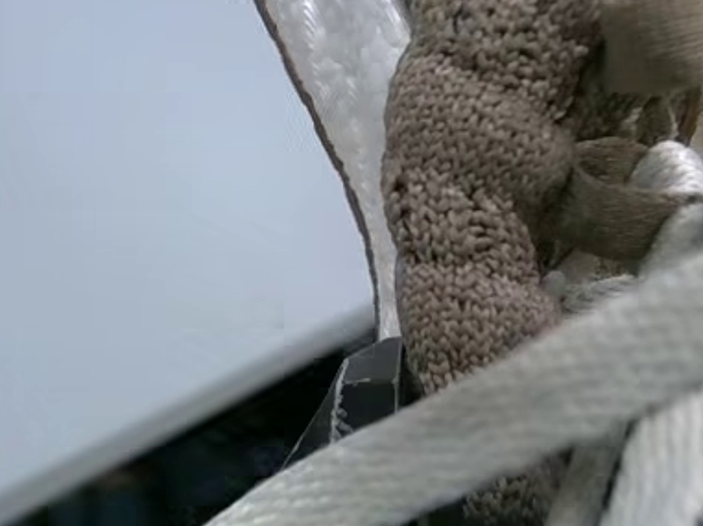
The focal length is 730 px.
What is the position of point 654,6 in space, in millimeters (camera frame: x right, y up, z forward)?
(29, 25, 69)

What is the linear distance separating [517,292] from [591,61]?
0.026 meters

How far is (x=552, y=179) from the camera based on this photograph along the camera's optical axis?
0.076m

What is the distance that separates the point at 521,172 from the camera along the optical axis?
0.074 meters

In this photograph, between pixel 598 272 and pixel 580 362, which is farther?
pixel 598 272

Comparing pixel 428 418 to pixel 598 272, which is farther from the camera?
pixel 598 272

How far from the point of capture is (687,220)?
7.4 cm

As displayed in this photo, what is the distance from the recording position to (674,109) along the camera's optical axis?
0.270 feet

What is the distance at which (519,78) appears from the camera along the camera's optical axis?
7.4 centimetres

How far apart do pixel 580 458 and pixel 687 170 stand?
0.038 m

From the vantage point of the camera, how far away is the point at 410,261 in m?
0.073

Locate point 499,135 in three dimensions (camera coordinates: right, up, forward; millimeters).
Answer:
(15, 13, 74)

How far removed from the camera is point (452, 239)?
71mm

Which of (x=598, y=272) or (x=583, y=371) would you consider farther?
(x=598, y=272)

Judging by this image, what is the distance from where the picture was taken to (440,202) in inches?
2.84

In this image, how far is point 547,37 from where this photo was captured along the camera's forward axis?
0.074 metres

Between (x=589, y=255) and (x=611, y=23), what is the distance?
27mm

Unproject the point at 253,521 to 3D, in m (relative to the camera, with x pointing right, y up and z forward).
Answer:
(-0.008, -0.022, 0.061)
